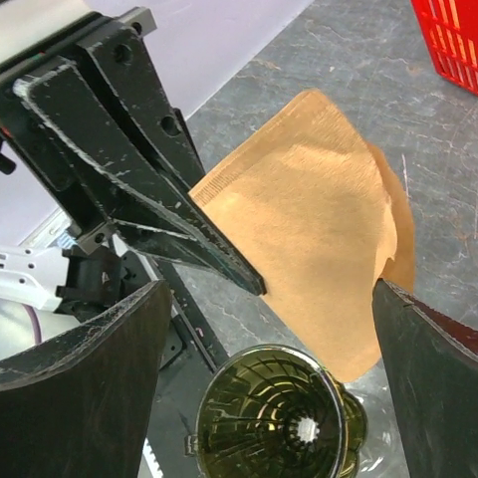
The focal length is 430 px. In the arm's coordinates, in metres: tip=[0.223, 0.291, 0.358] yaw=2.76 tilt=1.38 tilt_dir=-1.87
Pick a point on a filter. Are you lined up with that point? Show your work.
Filter: pixel (315, 239)
Going straight down, the gripper lands at: (320, 330)
Offset right in the picture: about 0.012 m
Offset up in the picture: about 0.026 m
Picture right, in the arm's axes = (cos(yaw), sin(yaw)) = (cos(2.76), sin(2.76)) = (-0.928, 0.372)
Picture up, in the arm's axes = (-sin(yaw), cos(yaw)) = (-0.372, -0.928)
Move = offset right * picture right + offset up * picture up = 0.012 * (-0.928, 0.372) + 0.026 * (-0.372, -0.928) = (-0.021, -0.020) m
Goal = tip + move = (0.223, 0.291) + (-0.021, -0.020) = (0.202, 0.271) m
Distance to move = sqrt((-0.021)^2 + (-0.020)^2) = 0.029 m
Lined up (within 0.02 m)? 0.029 >= 0.02, so no
